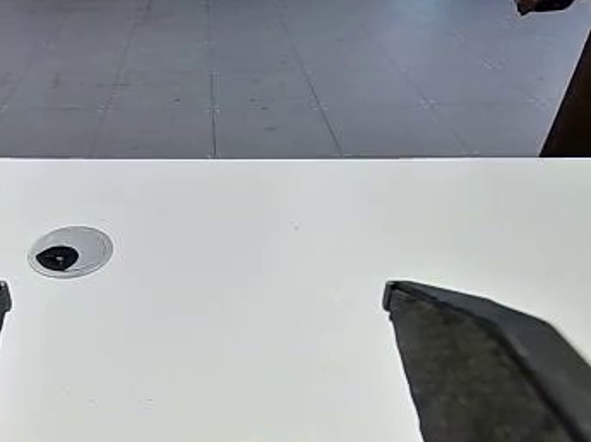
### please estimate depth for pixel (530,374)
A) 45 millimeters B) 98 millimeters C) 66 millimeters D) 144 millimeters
C)

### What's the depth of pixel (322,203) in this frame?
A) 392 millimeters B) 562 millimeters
A)

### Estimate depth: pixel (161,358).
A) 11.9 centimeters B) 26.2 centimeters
B)

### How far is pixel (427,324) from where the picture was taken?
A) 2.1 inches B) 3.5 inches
B)

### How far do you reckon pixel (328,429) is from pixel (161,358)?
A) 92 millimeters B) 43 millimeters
A)

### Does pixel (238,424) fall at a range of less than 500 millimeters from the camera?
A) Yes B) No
A)

